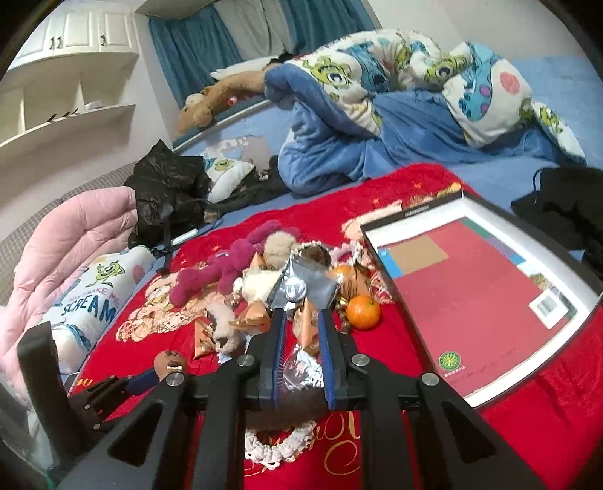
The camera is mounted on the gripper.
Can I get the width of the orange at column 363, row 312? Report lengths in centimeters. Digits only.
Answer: 3.7
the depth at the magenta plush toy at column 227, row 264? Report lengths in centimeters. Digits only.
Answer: 42.0
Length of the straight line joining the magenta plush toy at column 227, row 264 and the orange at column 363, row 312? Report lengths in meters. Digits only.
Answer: 0.279
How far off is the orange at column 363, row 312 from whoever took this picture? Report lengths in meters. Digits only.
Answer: 0.236
